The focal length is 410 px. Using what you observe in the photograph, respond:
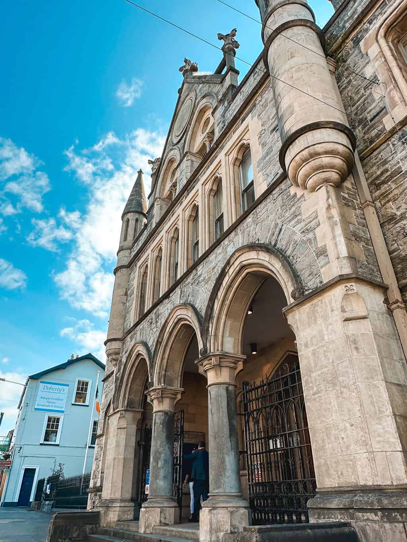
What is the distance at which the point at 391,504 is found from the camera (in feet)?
11.4

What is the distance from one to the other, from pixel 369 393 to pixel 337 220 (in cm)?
221

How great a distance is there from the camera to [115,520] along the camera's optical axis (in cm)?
970

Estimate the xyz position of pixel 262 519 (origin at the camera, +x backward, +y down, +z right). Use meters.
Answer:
(-6.23, 3.83, 0.91)

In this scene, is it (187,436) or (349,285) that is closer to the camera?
(349,285)

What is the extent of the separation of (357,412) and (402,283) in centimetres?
189

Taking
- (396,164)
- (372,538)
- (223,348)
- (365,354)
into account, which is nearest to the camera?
(372,538)

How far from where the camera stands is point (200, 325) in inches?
311

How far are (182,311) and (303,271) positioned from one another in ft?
13.2

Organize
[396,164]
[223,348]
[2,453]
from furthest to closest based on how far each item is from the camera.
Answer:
[2,453] → [223,348] → [396,164]

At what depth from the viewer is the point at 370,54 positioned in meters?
6.68

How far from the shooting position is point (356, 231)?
541cm

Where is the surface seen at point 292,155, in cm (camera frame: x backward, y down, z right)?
(-592, -168, 130)

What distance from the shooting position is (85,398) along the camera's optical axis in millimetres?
28547

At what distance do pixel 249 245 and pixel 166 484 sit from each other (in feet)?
17.1

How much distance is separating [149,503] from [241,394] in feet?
14.2

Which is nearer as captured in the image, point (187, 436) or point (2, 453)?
point (187, 436)

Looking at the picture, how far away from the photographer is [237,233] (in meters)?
7.63

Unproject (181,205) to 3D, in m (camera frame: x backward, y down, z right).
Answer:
(-11.31, -1.83, -0.63)

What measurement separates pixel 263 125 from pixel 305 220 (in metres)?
3.13

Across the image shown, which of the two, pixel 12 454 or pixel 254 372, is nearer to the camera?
pixel 254 372

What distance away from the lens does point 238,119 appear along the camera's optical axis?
9.09 meters

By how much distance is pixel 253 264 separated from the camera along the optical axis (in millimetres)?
6801
